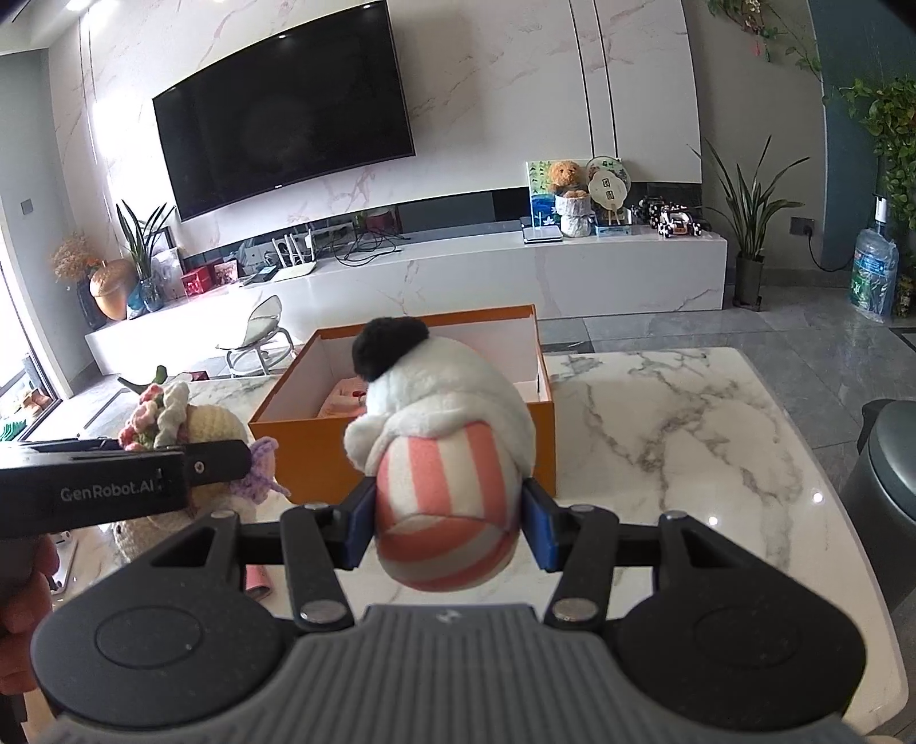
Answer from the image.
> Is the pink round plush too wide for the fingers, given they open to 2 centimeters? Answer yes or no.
yes
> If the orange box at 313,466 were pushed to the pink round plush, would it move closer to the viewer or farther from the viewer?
closer
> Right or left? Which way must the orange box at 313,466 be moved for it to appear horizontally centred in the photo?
right
